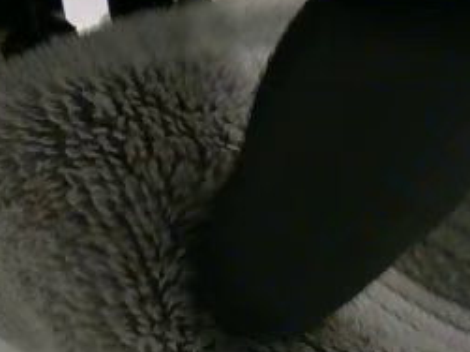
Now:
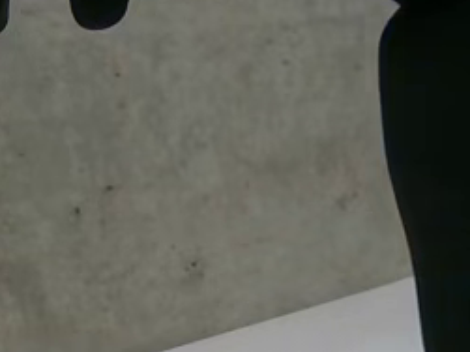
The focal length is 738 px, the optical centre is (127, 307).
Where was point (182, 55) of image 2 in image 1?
out of view
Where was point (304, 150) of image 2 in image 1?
out of view
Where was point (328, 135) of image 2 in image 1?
out of view
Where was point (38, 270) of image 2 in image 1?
out of view
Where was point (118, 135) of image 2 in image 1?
out of view
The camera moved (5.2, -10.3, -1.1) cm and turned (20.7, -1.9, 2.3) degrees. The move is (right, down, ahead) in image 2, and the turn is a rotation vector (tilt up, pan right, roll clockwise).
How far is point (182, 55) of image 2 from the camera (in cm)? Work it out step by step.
Same point in image 1: out of view, so can't triangulate
Depth by eye ≈ 71.0 cm
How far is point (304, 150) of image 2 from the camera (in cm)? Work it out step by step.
Same point in image 1: out of view, so can't triangulate
Depth by eye ≈ 78.1 cm
